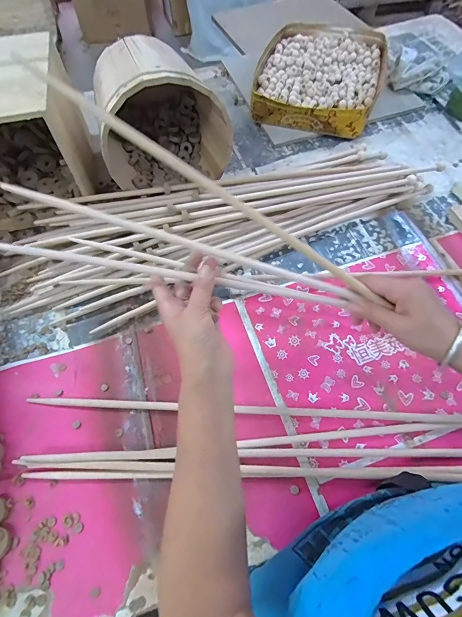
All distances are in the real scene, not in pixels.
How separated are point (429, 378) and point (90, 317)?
54.5 cm

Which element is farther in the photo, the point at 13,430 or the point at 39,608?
the point at 13,430

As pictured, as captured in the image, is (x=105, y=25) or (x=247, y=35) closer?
(x=247, y=35)

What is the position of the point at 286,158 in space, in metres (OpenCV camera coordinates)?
(0.125, -0.335, 0.721)

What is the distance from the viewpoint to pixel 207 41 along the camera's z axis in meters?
1.918

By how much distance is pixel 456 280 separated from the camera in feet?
1.828

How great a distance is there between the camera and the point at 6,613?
0.362 metres

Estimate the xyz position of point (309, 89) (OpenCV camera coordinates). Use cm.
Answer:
(18.9, -52.4, 77.3)

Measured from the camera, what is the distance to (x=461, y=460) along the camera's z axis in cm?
42.7

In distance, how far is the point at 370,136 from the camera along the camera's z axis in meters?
0.742

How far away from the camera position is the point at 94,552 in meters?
0.391

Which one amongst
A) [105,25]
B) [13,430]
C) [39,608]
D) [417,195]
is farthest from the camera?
[105,25]

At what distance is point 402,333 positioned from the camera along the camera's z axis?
1.186 feet

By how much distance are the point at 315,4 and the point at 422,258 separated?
1.483 meters

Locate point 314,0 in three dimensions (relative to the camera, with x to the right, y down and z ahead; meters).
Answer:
(0.362, -1.332, 1.397)

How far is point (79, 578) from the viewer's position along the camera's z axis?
1.245 feet

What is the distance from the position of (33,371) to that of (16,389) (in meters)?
0.033

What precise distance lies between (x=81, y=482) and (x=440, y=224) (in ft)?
2.430

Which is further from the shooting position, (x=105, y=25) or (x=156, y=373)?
(x=105, y=25)

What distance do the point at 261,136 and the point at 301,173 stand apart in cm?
19.7

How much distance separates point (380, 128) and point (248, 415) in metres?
0.720

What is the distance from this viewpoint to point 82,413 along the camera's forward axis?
466mm

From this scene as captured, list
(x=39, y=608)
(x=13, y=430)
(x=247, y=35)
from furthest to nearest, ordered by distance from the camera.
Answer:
(x=247, y=35), (x=13, y=430), (x=39, y=608)
